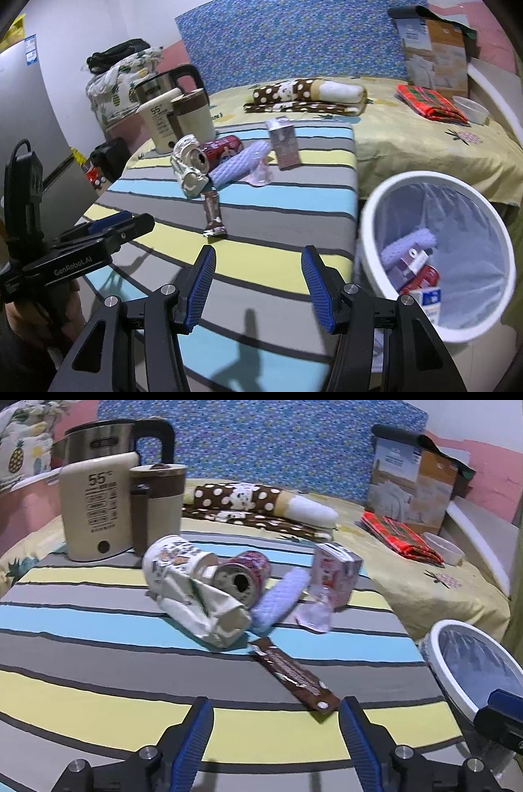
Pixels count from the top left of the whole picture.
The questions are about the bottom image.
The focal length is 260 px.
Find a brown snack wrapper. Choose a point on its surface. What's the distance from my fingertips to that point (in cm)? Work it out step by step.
Where the fingertips would meet: at (276, 700), depth ≈ 13.1 cm
Brown snack wrapper: at (293, 673), depth ≈ 21.6 cm
Forward = object depth - fingertip depth = 21.6 - 13.1 = 8.5 cm
Right of the fingertips ≈ 1.3 cm
Down from the fingertips ≈ -0.2 cm
Total distance = √(forward² + right² + down²) = √(8.5² + 1.3² + (-0.2)²) = 8.6 cm
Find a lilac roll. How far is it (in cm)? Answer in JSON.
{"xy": [280, 601], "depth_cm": 27.0}
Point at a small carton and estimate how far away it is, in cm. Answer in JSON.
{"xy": [335, 574], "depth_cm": 29.0}
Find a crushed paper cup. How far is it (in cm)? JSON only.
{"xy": [192, 590], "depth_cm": 22.3}
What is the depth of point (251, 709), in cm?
19.3
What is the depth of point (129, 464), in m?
0.27
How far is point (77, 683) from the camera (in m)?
0.17
